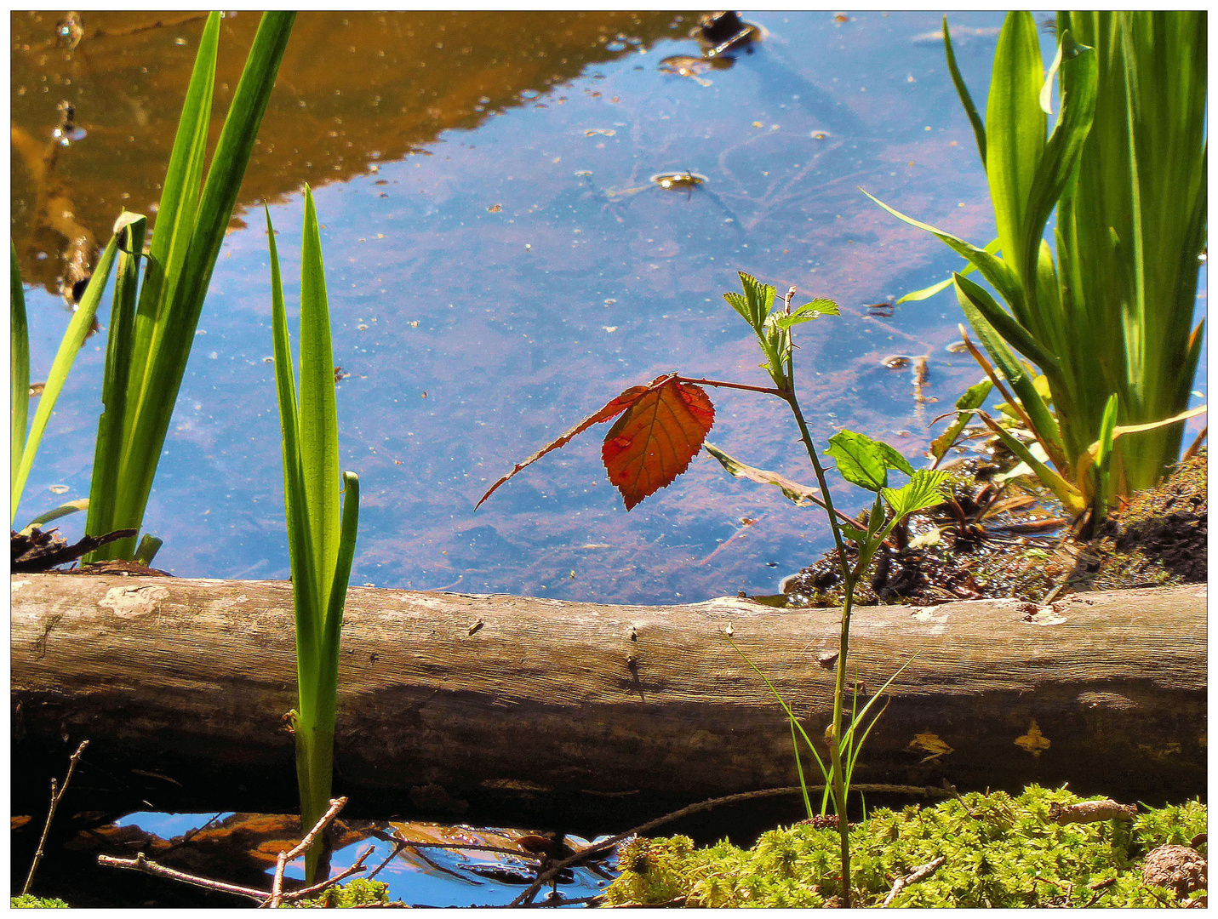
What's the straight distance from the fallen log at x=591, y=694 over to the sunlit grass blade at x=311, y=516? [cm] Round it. It's about 19 centimeters.
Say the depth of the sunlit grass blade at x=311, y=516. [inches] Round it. I'd estimate 23 inches.
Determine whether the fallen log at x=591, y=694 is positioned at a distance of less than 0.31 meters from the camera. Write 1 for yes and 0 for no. 0
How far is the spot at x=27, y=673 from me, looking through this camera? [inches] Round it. 26 inches.
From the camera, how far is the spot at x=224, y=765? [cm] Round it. It's 66 centimeters away.
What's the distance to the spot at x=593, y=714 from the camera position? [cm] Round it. It's roughly 65 centimeters from the lens.
